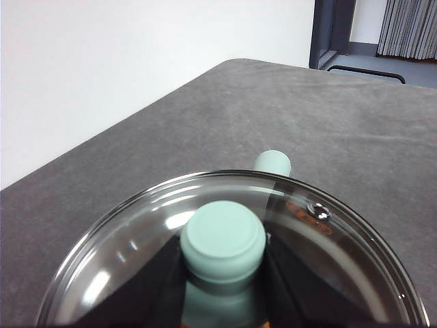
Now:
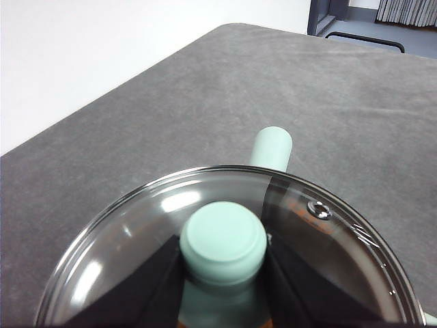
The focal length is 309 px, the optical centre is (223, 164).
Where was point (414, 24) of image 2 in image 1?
[414, 57]
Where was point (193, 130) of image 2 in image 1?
[198, 157]
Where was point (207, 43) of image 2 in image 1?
[213, 77]
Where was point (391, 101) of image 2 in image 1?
[390, 128]
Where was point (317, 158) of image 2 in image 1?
[318, 183]
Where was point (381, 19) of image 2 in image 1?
[381, 53]
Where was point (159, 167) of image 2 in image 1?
hidden
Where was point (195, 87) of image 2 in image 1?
[200, 117]
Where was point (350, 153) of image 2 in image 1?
[351, 178]
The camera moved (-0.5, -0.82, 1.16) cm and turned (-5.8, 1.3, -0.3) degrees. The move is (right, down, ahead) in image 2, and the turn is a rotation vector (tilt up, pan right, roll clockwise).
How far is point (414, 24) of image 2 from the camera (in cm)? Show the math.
Same point in image 1: (414, 57)
Lens distortion: small
With the camera's turn undone = (414, 57) rotated by (5.8, -1.3, 0.3) degrees = (413, 23)
Disparity in x = 413 - 414 = -1 px, too small to triangulate
Depth ≈ 278.6 cm
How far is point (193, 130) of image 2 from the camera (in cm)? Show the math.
Same point in image 1: (198, 157)
Lens distortion: small
With the camera's turn undone = (198, 157) rotated by (5.8, -1.3, 0.3) degrees = (191, 125)
Disparity in y = 125 - 130 = -5 px, too small to triangulate
Depth ≈ 46.3 cm
